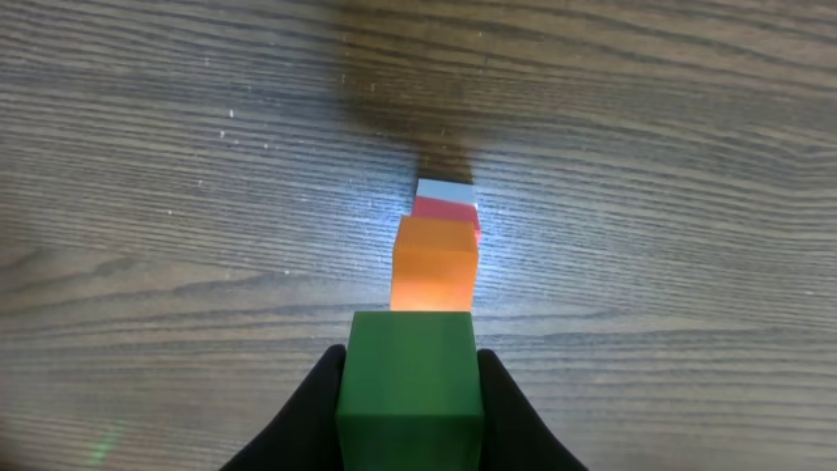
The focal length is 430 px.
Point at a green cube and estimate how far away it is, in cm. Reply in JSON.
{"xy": [411, 398], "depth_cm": 8.1}
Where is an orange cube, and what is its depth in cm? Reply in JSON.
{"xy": [434, 253], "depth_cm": 13.2}
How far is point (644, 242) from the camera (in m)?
0.206
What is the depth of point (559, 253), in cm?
21.1
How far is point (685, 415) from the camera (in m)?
0.246
